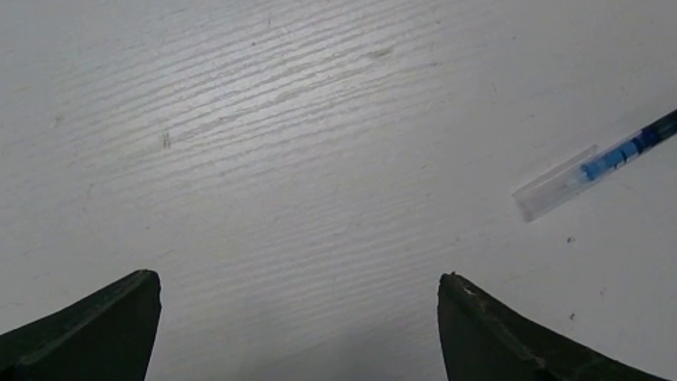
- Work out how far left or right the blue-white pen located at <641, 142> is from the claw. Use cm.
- 14.9 centimetres right
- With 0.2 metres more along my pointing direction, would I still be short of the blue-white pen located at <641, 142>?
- no
